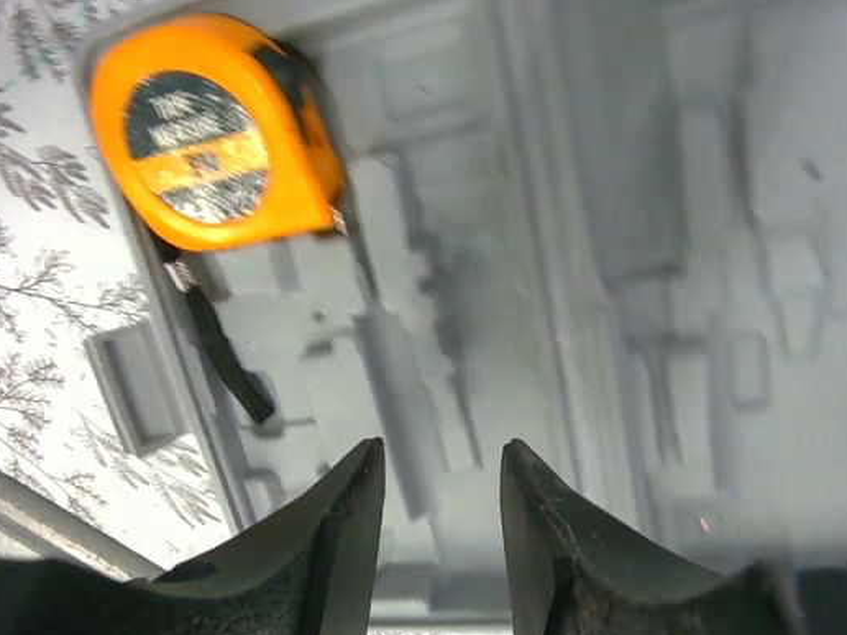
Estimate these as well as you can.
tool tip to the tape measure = 105mm
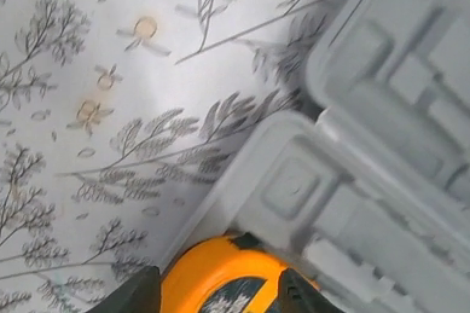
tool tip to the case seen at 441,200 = 120mm
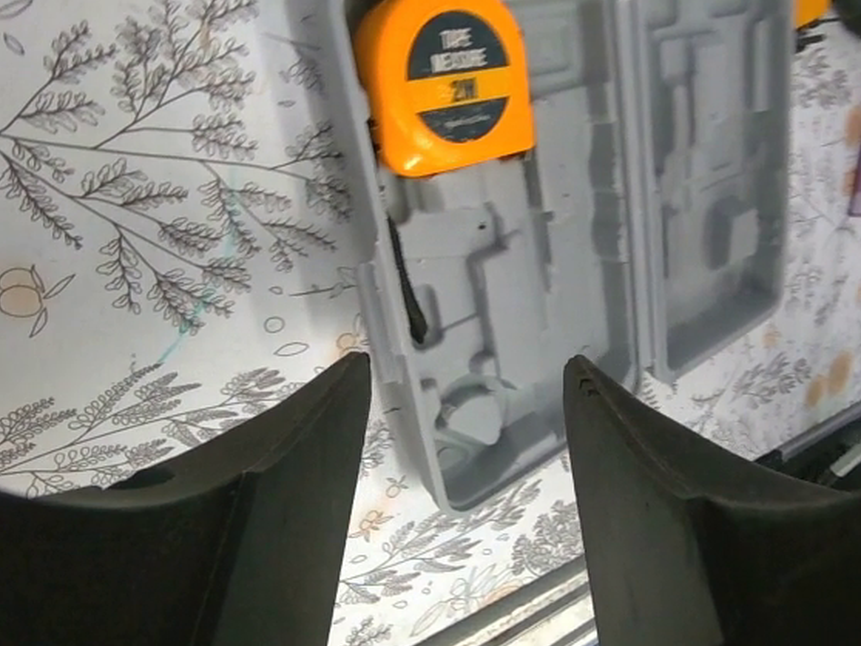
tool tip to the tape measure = 100mm
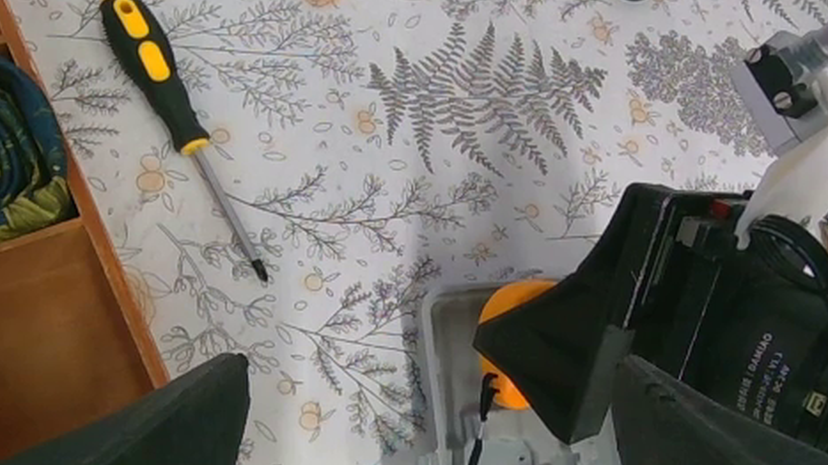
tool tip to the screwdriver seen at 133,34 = 265mm
